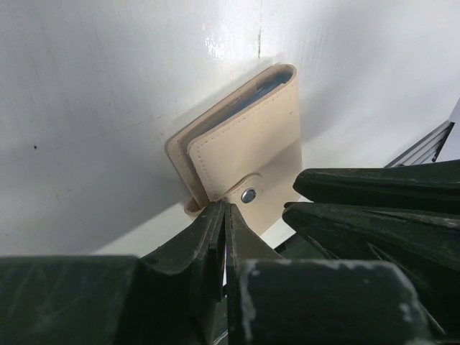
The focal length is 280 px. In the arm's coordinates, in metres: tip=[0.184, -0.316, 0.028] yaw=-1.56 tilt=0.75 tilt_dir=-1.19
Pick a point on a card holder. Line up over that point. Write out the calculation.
Card holder: pixel (237, 156)
Going straight down, the gripper lands at: (203, 187)
Error right in the image ≈ 0.011 m
Error up in the image ≈ 0.025 m
Image right, in the arm's axes = (cos(yaw), sin(yaw)) = (cos(-1.56), sin(-1.56)) = (0.011, -1.000)
Image up, in the arm's axes = (-sin(yaw), cos(yaw)) = (1.000, 0.011)
Move = error right × image right + error up × image up = 0.011 × (0.011, -1.000) + 0.025 × (1.000, 0.011) = (0.025, -0.011) m
Target = tip + move = (0.184, -0.316) + (0.025, -0.011) = (0.209, -0.327) m
Length of the move = √(0.025² + (-0.011)²) = 0.027 m
Lined up to begin with (within 0.02 m)? 0.027 ≥ 0.02, so no
